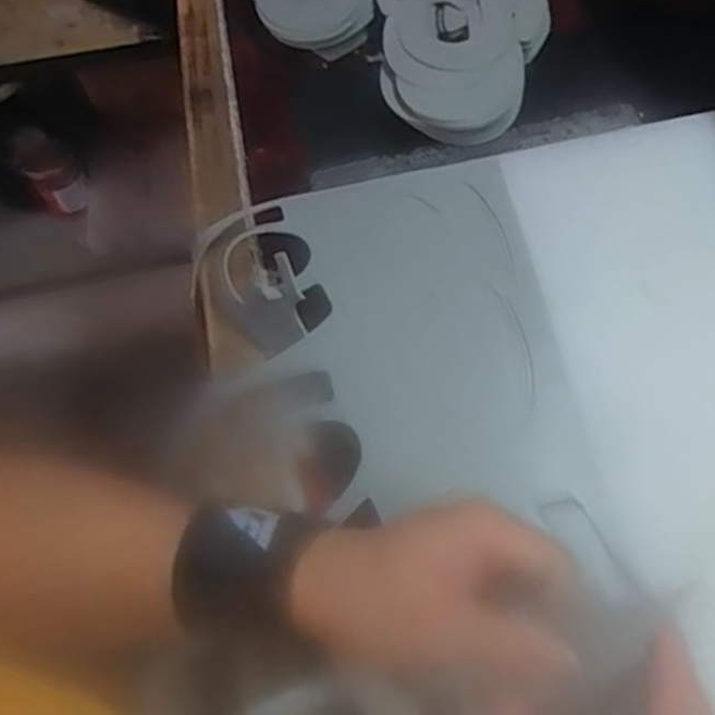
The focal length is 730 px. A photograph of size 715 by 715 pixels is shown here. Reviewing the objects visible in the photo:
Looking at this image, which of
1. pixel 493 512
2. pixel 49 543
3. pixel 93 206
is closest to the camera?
pixel 493 512

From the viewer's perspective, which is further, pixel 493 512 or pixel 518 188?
pixel 518 188

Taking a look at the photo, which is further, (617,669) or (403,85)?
(403,85)

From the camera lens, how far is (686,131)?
1.505 ft

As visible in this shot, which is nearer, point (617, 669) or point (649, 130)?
point (617, 669)

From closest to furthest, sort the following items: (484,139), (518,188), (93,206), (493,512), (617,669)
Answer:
(617,669)
(493,512)
(518,188)
(484,139)
(93,206)

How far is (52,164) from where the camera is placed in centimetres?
133.8

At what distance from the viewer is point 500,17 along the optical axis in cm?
54.1

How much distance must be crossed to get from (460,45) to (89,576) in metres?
0.432

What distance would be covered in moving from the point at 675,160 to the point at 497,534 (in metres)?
0.303

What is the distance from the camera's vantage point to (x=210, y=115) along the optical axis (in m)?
0.556

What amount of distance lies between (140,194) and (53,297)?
0.265 m

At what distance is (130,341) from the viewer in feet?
5.089

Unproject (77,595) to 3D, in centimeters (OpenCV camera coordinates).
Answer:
(-10.8, 9.2, 32.4)

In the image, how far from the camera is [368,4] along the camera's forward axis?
1.907ft

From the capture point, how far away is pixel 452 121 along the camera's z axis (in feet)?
1.672

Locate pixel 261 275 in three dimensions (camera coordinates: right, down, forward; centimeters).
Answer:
(-5.6, -5.2, 45.1)

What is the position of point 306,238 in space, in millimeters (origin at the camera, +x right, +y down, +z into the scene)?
(-30, -76, 457)

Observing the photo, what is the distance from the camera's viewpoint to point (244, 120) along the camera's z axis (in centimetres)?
59.5

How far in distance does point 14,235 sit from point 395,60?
1.077 meters

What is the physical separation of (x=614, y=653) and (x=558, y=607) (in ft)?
0.079

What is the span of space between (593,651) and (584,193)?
0.291m

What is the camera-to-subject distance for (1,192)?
1.351 meters
